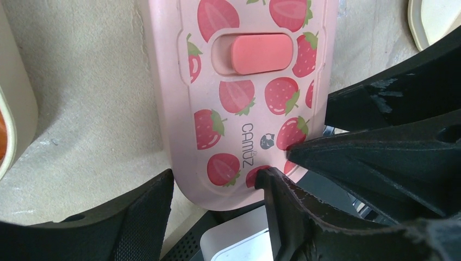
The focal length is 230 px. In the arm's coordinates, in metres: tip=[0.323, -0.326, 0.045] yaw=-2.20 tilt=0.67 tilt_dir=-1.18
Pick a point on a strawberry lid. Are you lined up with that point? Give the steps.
Strawberry lid: pixel (244, 103)
Going straight down, the gripper lands at: (221, 170)
Offset right in the picture: about 0.008 m
Offset up in the picture: about 0.045 m
Picture right, in the arm's axes = (cos(yaw), sin(yaw)) = (cos(-2.20), sin(-2.20)) = (-0.589, -0.808)
Picture up, in the arm's axes = (-sin(yaw), cos(yaw)) = (0.808, -0.589)
Move = offset right * picture right + offset up * picture up = 0.008 * (-0.589, -0.808) + 0.045 * (0.808, -0.589) = (0.032, -0.033) m
Goal = tip + move = (0.323, -0.326) + (0.032, -0.033) = (0.355, -0.359) m
Distance to move = sqrt(0.032^2 + (-0.033)^2) = 0.046 m
Lined up (within 0.02 m)? 0.046 >= 0.02, so no
